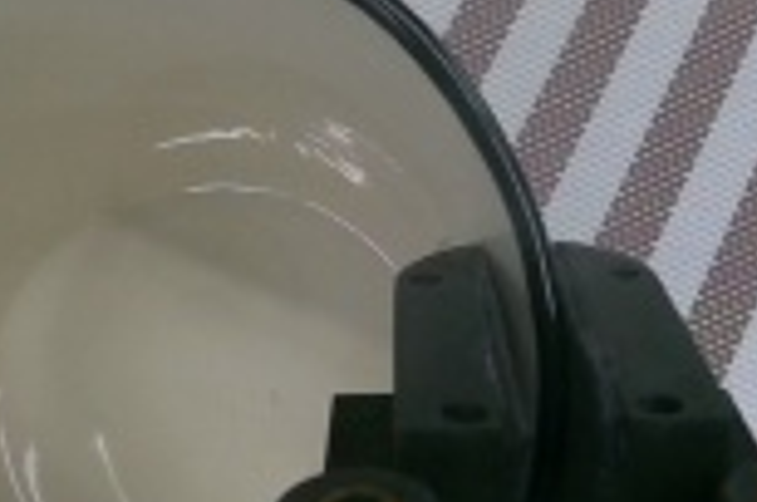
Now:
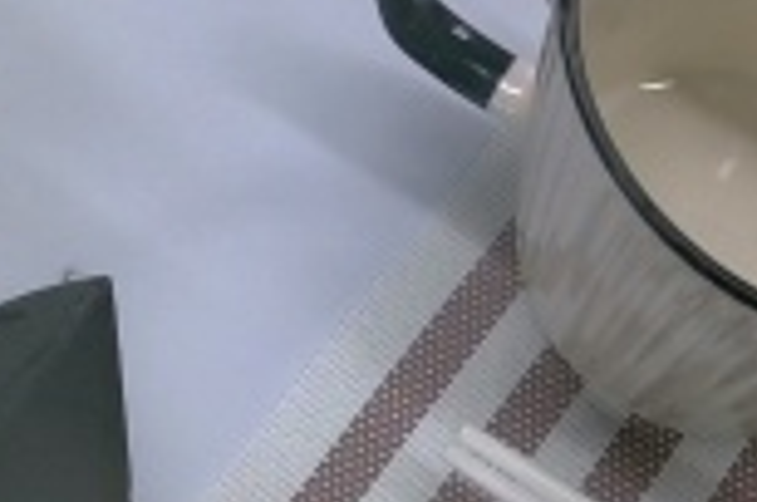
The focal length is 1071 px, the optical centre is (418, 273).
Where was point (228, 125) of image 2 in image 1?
out of view
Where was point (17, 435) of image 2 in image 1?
on the gripper
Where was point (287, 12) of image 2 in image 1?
out of view
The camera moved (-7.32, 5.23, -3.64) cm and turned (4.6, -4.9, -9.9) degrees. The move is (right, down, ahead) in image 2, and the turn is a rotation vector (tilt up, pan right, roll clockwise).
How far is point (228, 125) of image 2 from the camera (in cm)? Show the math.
In image 1: out of view, so can't triangulate
Depth by eye ≈ 24.4 cm
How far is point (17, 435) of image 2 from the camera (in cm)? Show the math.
In image 1: it moves with the camera, so can't triangulate
Depth by eye ≈ 7.5 cm
